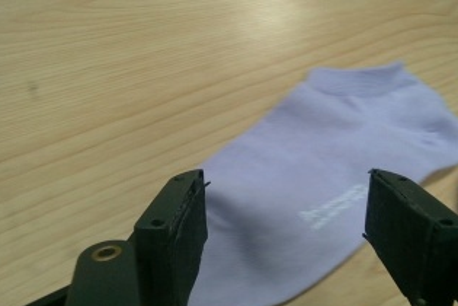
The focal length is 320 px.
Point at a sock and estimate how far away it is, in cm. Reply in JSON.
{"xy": [359, 120], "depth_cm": 17.1}
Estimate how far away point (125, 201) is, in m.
0.149
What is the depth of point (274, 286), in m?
0.133
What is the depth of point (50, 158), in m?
0.157
